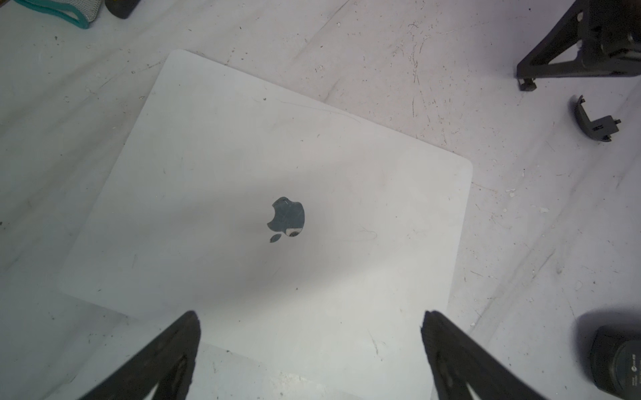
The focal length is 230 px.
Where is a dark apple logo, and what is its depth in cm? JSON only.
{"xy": [288, 221], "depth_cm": 19.2}
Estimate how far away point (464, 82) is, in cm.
24.6
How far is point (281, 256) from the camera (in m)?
0.19
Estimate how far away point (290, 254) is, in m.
0.19
